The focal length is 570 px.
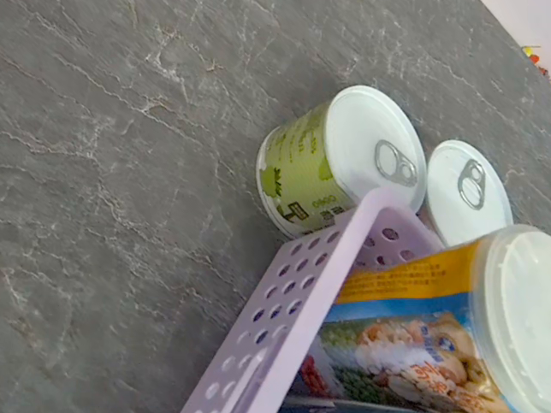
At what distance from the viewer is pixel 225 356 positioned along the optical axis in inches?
12.09

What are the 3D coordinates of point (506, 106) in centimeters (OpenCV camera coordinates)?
(19.4, -8.6, 56.0)

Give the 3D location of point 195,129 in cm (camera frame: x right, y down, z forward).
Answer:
(-5.0, -4.4, 34.1)

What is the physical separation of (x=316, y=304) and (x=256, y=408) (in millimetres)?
49

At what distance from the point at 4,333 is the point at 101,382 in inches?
2.05

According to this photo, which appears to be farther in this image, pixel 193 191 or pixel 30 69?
pixel 193 191

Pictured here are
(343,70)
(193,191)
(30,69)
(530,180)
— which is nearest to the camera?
(30,69)

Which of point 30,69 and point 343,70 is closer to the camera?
point 30,69

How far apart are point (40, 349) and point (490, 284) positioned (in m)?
0.19

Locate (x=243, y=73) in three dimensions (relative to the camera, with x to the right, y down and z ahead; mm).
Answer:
(-23, -82, 374)

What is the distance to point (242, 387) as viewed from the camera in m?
0.27

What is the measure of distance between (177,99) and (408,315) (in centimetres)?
16.9

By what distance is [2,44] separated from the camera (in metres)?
0.27

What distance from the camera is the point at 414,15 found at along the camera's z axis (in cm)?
51.0

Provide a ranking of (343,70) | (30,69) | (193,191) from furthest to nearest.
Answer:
(343,70)
(193,191)
(30,69)

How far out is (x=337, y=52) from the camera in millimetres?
436

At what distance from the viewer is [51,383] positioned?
25.8 cm

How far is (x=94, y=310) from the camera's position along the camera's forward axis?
27.7cm

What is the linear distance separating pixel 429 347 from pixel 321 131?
122 millimetres

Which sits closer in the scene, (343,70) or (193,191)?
(193,191)

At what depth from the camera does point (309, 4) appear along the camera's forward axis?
0.43m

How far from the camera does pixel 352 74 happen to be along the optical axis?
441mm

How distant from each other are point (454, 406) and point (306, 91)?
21.9 centimetres
